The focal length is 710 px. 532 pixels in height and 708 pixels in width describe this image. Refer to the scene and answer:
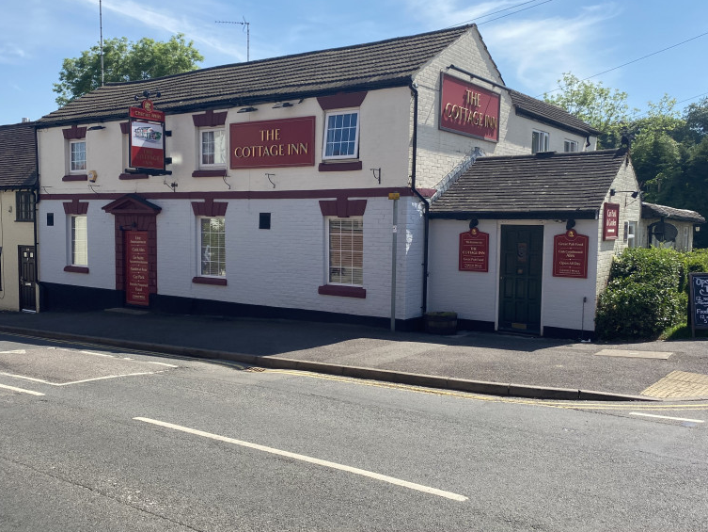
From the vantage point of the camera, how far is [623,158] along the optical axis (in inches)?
655

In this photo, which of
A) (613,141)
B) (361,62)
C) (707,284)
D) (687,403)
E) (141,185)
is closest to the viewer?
(687,403)

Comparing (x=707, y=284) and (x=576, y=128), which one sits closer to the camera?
(x=707, y=284)

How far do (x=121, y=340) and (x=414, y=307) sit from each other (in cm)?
701

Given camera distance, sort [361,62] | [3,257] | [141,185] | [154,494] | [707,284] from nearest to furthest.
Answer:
[154,494]
[707,284]
[361,62]
[141,185]
[3,257]

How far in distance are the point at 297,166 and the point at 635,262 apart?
873 cm

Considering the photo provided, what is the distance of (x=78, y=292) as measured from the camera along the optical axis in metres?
24.5

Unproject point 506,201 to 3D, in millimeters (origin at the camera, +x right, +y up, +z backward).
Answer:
(3571, 1520, -16652)

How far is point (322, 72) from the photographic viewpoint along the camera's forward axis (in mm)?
19314

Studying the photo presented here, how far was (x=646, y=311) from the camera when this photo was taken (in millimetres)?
15415

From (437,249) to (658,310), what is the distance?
5272mm

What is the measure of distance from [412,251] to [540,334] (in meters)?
3.60

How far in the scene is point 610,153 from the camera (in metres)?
16.9

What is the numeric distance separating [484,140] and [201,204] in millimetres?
8384

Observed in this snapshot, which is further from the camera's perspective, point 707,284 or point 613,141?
point 613,141

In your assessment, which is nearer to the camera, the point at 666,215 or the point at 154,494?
the point at 154,494

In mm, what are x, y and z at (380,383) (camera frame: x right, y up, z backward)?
(447, -1996, -11988)

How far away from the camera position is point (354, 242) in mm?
18191

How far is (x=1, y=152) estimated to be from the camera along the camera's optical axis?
29248mm

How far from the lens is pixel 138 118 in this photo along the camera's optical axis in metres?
20.3

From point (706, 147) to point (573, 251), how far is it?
976 inches

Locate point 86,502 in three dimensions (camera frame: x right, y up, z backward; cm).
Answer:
(-233, -205, -611)

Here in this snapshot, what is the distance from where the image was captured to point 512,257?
16.7 metres
